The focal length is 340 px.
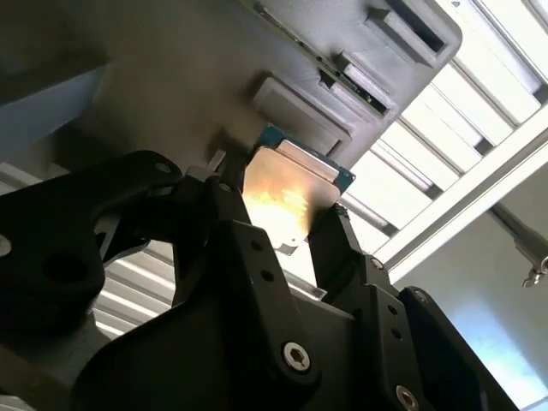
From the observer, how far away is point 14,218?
0.065 meters

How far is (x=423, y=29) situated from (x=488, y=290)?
405 millimetres

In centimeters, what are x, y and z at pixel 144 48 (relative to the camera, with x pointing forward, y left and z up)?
(17.0, 6.5, 7.9)

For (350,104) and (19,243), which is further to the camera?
(350,104)

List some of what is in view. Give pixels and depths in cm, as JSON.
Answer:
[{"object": "cpu", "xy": [287, 199], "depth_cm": 14.5}, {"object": "empty grey holder", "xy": [300, 116], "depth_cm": 18.2}]

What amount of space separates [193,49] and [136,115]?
0.162ft

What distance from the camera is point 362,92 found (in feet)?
0.544

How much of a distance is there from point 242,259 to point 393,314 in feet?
0.144

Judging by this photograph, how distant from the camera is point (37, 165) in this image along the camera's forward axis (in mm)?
205

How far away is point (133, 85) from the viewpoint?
0.590 ft

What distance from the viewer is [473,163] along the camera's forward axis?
8.59 inches

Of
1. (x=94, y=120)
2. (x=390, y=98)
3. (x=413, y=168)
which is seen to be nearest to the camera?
(x=390, y=98)

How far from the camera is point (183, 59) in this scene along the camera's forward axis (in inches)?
6.83

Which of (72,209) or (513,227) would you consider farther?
(513,227)

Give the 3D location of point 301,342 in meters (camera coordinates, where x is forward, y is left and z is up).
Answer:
(0.066, -0.006, -0.027)

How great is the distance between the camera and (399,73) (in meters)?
0.177

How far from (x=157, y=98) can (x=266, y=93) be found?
61 mm

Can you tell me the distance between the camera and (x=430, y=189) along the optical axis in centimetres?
22.8
